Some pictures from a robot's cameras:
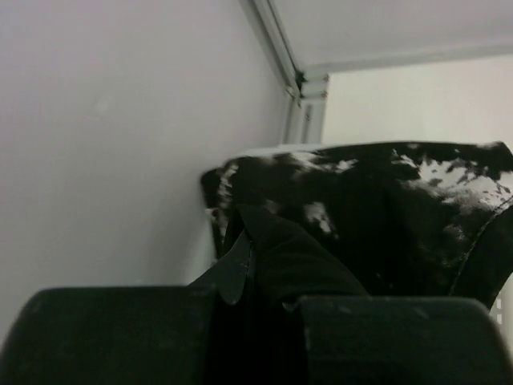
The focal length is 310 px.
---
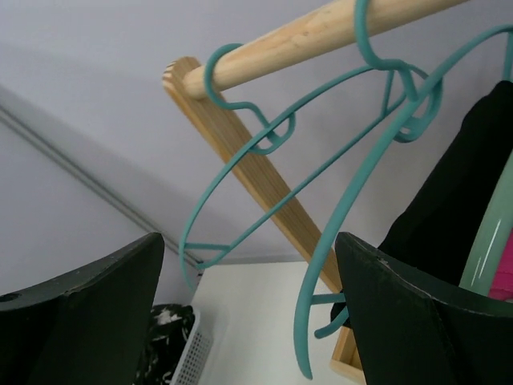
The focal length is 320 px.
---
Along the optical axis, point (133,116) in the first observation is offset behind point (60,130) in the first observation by 50 millimetres.
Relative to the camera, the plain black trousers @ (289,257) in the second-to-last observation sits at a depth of 101 millimetres.
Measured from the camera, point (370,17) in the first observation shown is 396 millimetres away.
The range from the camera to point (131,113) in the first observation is 236 millimetres.
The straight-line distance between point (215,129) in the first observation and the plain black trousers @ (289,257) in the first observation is 267 millimetres.
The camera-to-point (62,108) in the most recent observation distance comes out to 660 millimetres.
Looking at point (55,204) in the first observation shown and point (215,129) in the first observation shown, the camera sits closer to point (55,204) in the first observation shown.
